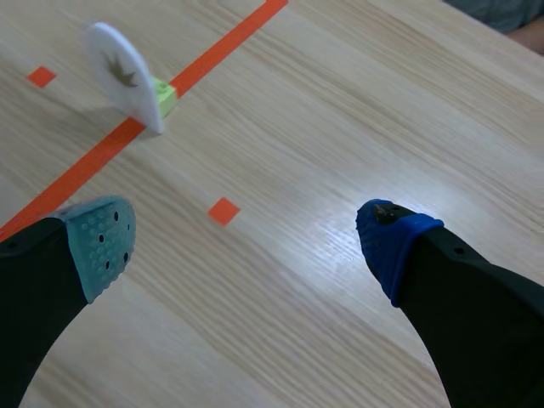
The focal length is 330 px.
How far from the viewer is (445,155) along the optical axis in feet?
1.090

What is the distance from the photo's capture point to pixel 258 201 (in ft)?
0.951

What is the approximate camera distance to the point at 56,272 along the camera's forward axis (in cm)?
8.8

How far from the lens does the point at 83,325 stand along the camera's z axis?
0.238m

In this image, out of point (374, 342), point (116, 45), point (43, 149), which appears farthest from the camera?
point (43, 149)

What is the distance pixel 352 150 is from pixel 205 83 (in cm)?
15.9

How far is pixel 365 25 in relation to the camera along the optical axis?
38.7cm

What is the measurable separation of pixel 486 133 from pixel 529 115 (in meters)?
0.067

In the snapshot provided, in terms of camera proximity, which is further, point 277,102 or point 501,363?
point 277,102

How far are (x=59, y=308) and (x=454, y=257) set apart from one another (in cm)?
10.5

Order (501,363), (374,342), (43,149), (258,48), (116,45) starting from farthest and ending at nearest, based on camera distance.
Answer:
1. (258,48)
2. (43,149)
3. (374,342)
4. (116,45)
5. (501,363)

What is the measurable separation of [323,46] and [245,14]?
9.6 cm

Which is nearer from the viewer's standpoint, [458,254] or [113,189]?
[458,254]

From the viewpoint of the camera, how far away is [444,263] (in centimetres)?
8.1

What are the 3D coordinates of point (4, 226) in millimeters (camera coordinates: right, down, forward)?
(-212, 19, 256)

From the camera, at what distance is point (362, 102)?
1.131 feet

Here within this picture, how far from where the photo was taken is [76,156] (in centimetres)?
28.4

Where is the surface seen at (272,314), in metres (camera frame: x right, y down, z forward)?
(-0.003, 0.086, 0.257)

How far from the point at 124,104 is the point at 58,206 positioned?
102mm

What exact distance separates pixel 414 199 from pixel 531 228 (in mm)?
119

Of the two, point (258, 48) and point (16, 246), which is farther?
point (258, 48)

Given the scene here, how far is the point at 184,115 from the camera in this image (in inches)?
12.32

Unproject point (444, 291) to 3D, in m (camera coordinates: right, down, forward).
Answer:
(0.041, 0.022, 0.081)
